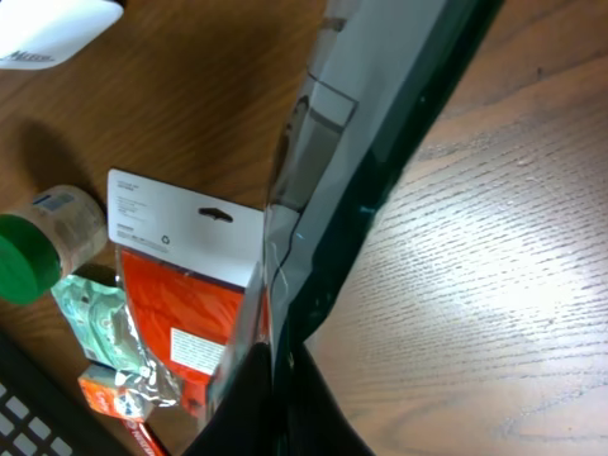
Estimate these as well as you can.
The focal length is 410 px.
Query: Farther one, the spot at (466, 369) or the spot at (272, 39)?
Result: The spot at (466, 369).
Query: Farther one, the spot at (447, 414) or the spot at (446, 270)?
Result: The spot at (447, 414).
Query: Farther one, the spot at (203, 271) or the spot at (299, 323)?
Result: The spot at (203, 271).
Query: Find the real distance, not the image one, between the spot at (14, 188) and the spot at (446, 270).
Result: 0.378 m.
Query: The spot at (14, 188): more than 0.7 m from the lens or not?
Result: No.
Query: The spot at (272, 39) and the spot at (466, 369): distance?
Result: 0.269 m.
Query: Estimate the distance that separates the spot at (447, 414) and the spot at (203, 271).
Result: 0.231 m.
